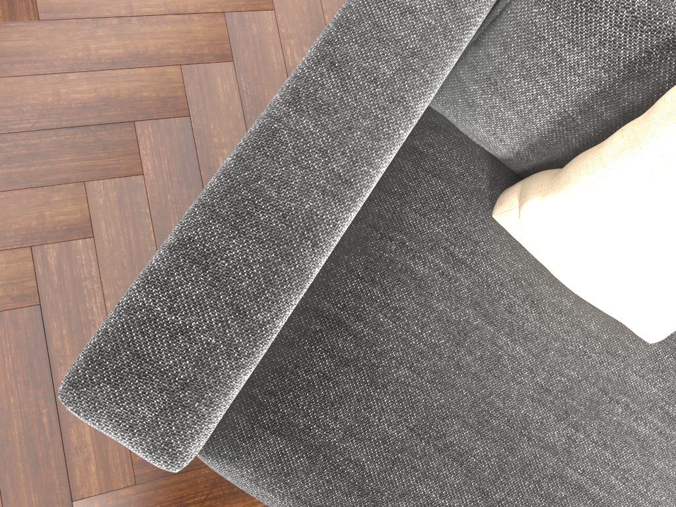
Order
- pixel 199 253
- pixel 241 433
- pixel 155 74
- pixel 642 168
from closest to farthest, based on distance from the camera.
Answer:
pixel 199 253, pixel 642 168, pixel 241 433, pixel 155 74

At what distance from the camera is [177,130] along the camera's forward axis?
1451mm

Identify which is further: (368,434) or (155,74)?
(155,74)

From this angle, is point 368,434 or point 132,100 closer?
point 368,434

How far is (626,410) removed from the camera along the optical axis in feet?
4.08

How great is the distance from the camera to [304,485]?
106cm

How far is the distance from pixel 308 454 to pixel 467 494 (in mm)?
322

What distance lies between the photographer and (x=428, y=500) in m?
1.10

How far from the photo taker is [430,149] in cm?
122

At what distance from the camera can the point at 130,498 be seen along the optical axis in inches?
51.8

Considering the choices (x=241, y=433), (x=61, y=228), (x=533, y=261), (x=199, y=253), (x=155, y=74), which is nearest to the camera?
(x=199, y=253)

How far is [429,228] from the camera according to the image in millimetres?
1180

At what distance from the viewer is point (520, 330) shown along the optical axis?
1200 mm

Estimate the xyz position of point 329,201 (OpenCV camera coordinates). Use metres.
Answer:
(-0.01, -0.09, 0.85)

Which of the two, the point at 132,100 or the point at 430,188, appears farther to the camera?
the point at 132,100

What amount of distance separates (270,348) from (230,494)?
495 millimetres

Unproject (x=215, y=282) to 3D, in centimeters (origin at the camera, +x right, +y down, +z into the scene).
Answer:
(-16, 2, 79)

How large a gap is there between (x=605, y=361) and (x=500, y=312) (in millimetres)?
266

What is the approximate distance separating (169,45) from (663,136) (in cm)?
115

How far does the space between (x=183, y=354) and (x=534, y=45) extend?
773 mm

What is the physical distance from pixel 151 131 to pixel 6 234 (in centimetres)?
40

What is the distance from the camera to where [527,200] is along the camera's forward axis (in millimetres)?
1118

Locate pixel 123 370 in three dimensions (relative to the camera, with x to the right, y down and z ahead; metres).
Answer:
(-0.27, 0.13, 0.74)
